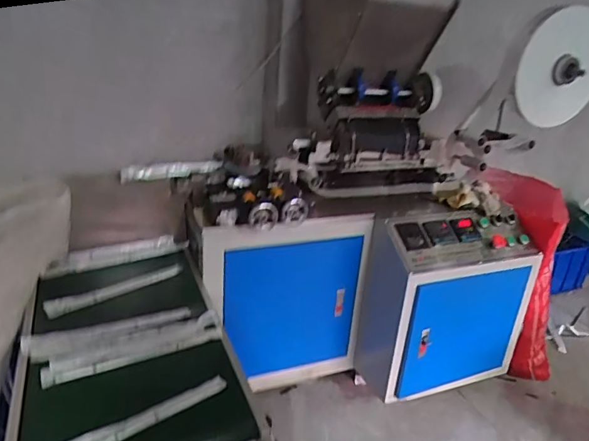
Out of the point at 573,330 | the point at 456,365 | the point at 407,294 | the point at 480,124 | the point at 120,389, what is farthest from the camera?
the point at 573,330

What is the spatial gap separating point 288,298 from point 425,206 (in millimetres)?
435

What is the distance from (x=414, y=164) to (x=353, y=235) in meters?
0.33

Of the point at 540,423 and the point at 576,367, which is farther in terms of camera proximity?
the point at 576,367

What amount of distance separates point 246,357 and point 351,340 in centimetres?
29.9

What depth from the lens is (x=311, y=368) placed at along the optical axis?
4.351 feet

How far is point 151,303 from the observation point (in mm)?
1025

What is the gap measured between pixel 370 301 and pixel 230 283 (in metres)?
0.39

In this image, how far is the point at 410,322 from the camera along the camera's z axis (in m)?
1.15

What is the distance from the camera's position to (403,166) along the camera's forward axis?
4.439 feet

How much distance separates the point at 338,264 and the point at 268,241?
0.22 m

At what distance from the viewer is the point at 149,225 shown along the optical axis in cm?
119.5

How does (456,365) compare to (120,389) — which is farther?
(456,365)

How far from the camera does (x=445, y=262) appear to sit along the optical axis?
3.764 feet

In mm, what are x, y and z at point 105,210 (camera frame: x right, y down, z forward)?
(-432, -22, 1143)

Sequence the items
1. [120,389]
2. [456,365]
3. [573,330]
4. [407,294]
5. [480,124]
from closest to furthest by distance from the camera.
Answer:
[120,389] < [407,294] < [456,365] < [480,124] < [573,330]

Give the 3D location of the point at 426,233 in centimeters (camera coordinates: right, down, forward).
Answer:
(32.7, 3.2, 118.8)

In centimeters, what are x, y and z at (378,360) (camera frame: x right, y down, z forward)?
(24.6, 41.2, 140.4)

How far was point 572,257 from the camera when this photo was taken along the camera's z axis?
1.93m

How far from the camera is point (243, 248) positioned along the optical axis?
1.10m

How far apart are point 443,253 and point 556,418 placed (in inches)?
25.60

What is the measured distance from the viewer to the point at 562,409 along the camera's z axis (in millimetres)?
1359

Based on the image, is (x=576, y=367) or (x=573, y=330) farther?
(x=573, y=330)
